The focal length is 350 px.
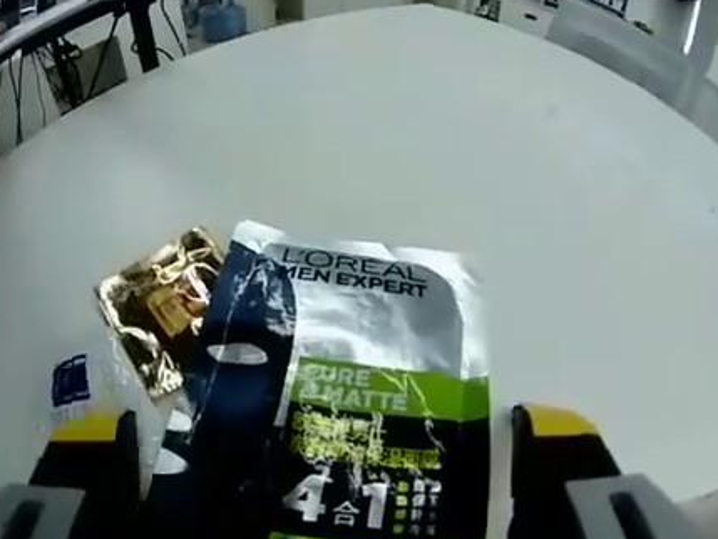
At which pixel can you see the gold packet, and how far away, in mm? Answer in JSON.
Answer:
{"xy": [156, 307], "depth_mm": 135}

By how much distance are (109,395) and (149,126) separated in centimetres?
23.6

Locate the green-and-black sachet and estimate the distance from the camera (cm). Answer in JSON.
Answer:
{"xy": [343, 427], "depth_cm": 11.3}

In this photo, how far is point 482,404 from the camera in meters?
0.122

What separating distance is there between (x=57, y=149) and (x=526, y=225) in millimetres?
394

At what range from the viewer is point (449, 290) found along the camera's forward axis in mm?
155

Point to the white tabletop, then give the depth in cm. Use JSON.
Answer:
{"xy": [544, 176], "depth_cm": 22.7}

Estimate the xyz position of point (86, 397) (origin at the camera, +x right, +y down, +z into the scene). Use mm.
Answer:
(-110, 55, 106)

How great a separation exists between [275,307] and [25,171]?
0.300m

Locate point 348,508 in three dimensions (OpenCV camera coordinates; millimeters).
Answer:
(-1, 77, 95)

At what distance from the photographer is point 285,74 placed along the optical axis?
1.033 ft

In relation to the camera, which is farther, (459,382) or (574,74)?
(574,74)

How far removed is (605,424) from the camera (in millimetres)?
117

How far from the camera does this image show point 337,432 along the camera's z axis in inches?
4.39

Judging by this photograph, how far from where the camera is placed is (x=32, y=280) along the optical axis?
0.454 ft

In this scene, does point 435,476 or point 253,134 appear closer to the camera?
point 435,476

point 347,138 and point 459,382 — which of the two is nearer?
point 459,382

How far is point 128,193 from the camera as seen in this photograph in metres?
0.188

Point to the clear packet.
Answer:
(89, 390)

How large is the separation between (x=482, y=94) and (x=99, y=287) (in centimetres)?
36.5

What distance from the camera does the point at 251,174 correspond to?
0.202 metres
